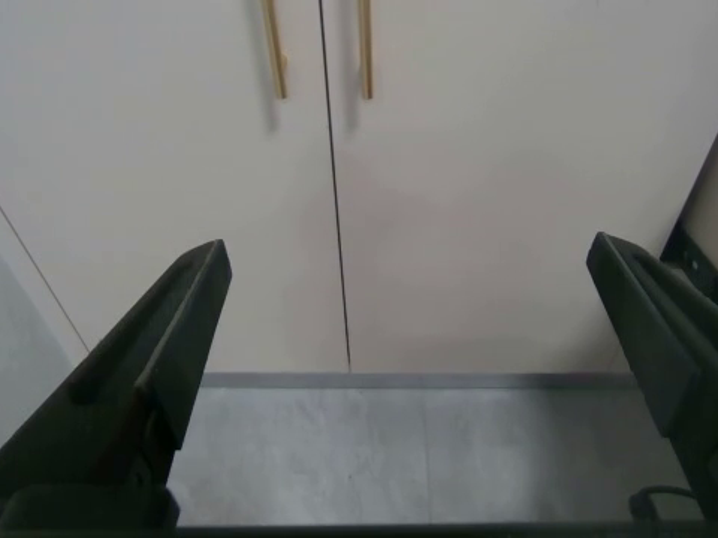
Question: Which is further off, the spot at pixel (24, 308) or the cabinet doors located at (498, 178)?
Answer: The spot at pixel (24, 308).

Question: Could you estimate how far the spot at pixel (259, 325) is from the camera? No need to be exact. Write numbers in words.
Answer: Seventy-two centimetres.

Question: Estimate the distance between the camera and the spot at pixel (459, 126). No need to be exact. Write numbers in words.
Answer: Fifty centimetres.

